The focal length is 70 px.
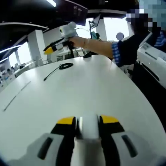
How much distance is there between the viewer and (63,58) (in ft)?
7.399

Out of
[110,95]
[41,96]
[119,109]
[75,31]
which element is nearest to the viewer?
[119,109]

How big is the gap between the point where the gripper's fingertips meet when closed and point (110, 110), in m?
0.064

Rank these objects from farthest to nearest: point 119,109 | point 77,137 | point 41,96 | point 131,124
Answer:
1. point 41,96
2. point 119,109
3. point 131,124
4. point 77,137

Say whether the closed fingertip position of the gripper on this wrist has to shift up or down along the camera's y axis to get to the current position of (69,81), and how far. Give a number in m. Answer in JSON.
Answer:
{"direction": "up", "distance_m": 0.057}

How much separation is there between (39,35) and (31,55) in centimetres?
143.1

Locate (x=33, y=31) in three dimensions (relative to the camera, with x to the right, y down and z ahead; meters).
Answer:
(-3.038, -3.069, 2.818)

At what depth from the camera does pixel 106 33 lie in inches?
152.04

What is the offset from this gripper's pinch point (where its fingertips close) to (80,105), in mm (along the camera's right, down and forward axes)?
(-8, 7, 53)

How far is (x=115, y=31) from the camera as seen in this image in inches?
143.23

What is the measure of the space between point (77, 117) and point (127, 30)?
589.8cm

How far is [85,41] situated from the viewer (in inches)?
12.85

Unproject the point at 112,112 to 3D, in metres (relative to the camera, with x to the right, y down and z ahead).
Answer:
(0.063, 0.065, 0.140)

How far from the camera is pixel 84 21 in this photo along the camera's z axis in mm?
852

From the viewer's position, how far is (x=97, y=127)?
85mm

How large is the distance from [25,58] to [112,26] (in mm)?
6645

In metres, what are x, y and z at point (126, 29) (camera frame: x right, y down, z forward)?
(3.038, -3.843, 3.366)

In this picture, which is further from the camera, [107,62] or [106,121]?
[107,62]

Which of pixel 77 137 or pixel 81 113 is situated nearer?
pixel 77 137

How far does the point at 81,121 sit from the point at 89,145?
0.163ft

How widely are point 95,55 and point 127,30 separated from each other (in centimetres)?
532.8

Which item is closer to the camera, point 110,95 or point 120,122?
point 120,122

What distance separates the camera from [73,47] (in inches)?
14.10

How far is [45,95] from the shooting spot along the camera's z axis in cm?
24.2

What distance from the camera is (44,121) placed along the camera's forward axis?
14.5 cm

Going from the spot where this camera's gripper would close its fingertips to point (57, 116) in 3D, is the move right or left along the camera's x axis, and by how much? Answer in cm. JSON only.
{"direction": "left", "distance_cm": 6.4}

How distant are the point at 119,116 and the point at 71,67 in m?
0.417
